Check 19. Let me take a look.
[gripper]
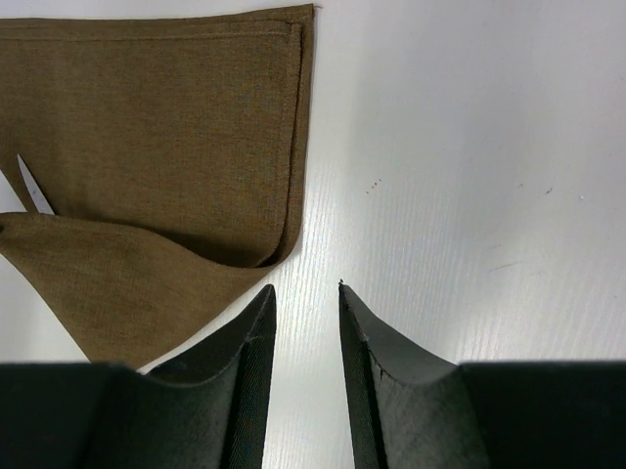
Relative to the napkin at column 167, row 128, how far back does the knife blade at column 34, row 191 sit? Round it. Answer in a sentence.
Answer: That's about 3 in.
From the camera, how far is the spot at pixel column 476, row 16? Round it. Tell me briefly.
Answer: Somewhere near 9 in.
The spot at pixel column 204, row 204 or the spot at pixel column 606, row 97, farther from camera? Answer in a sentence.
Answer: The spot at pixel column 204, row 204 is the more distant one.
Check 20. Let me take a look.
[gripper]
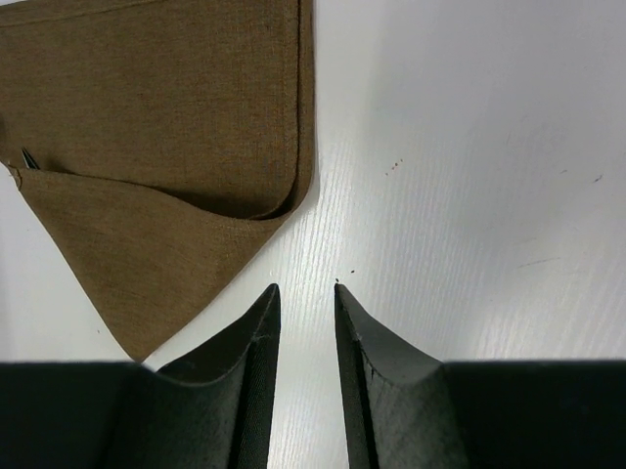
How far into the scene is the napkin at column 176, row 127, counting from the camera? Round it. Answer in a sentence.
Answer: It's about 12 in away.
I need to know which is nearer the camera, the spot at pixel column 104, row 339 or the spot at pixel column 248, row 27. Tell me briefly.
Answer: Going with the spot at pixel column 248, row 27.
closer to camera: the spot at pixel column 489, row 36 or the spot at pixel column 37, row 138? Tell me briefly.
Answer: Going with the spot at pixel column 489, row 36.
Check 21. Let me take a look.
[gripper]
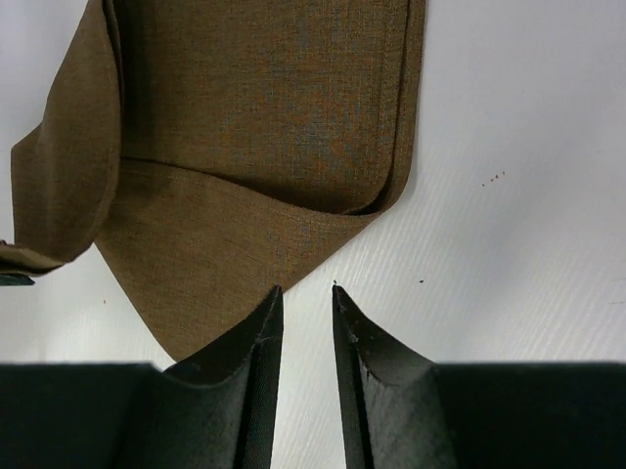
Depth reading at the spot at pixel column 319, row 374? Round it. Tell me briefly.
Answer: Somewhere near 11 in.
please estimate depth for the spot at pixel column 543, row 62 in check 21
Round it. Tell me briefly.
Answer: Approximately 8 in.
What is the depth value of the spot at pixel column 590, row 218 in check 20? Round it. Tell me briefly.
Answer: 8 in, roughly.
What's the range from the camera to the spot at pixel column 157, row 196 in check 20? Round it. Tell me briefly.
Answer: Roughly 12 in from the viewpoint.
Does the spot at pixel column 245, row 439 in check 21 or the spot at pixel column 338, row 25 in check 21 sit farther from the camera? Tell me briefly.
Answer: Probably the spot at pixel column 338, row 25 in check 21.
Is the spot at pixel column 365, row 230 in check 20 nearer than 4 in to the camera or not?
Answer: No
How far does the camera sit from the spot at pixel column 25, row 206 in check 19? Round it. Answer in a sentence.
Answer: The camera is 16 in from the spot at pixel column 25, row 206 in check 19.
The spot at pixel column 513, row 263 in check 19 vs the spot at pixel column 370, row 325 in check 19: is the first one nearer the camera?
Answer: No
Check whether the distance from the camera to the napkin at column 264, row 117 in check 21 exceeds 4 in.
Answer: Yes
